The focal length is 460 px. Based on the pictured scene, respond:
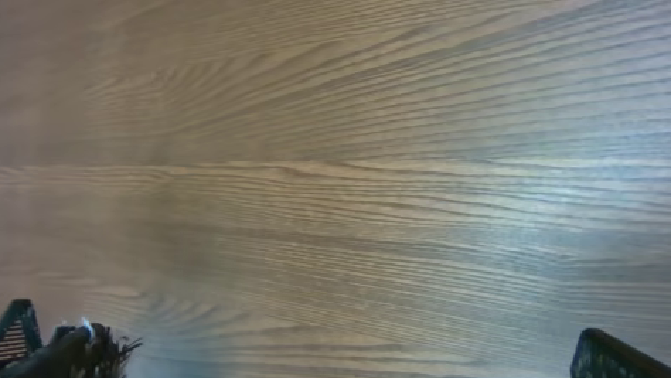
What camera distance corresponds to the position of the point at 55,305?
717 millimetres

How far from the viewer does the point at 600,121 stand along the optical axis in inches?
12.91

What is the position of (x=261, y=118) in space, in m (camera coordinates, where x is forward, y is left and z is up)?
(0.502, 0.080, 0.077)

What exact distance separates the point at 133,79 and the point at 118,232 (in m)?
0.21

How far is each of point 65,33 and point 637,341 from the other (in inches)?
32.72

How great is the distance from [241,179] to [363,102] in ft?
0.55

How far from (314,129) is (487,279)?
0.715 feet

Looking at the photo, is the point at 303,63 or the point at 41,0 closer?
the point at 303,63

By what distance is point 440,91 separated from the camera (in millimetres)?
394

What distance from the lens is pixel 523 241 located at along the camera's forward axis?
1.166ft

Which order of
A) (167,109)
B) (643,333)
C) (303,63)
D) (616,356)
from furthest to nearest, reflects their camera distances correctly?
(167,109) > (303,63) > (643,333) > (616,356)

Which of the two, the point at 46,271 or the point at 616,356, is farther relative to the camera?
the point at 46,271

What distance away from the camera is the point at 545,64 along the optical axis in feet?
1.15

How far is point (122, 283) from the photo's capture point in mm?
627

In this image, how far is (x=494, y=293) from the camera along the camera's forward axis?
0.37m

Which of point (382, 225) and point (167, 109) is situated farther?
point (167, 109)

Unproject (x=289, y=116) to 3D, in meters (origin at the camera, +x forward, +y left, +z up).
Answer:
(0.481, 0.047, 0.076)

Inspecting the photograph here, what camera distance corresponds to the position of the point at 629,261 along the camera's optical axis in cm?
31.7

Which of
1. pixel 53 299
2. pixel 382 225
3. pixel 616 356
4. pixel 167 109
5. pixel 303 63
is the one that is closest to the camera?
pixel 616 356

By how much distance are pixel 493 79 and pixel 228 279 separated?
13.73 inches

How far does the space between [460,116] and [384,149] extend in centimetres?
7.5

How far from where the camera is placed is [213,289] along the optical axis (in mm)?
536

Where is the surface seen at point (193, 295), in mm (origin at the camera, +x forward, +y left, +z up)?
(553, 168, -126)
